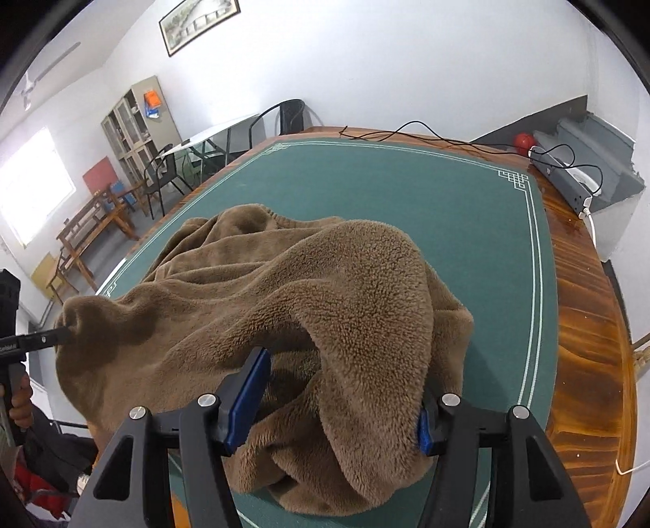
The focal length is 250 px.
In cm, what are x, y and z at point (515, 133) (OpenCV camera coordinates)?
(116.5, -95.0, 100.5)

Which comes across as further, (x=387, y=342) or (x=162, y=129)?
(x=162, y=129)

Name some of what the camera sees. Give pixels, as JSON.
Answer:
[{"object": "table", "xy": [467, 228]}, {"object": "garment", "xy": [325, 284]}, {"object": "black cable", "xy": [427, 136]}, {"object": "power strip", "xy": [569, 183]}]

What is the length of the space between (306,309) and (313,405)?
0.126 feet

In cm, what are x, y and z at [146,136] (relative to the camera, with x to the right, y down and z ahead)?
(-225.4, -184.2, 204.5)

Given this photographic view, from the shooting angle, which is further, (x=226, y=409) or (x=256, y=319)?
(x=256, y=319)

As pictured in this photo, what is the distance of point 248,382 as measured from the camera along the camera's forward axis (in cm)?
8.0

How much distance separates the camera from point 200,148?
2.029 meters

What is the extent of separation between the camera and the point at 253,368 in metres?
0.087

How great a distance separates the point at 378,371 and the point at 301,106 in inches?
83.75

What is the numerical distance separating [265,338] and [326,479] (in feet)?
0.224

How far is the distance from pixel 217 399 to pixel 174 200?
3201 mm

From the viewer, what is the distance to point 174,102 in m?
1.935

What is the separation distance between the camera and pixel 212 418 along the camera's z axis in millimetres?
63

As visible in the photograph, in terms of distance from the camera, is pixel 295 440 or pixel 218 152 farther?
pixel 218 152

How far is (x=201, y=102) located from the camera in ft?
6.194

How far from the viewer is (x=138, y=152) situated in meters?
2.305

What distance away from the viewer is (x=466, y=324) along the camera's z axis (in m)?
0.116
